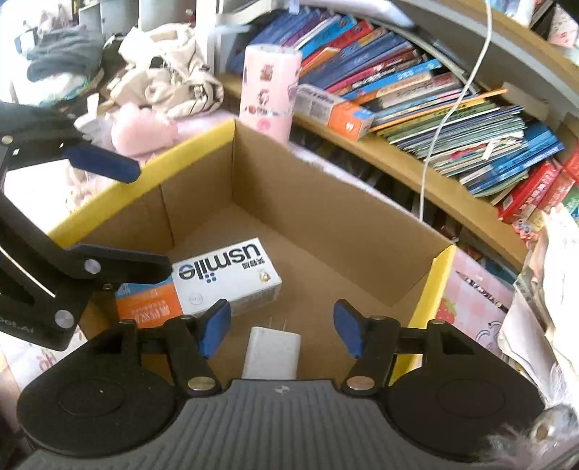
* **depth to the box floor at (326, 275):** 29.1 cm
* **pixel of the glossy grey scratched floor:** Not visible
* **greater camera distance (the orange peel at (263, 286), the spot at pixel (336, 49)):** Not in frame
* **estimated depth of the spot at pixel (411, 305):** 19.2 cm
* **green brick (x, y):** Not in this picture
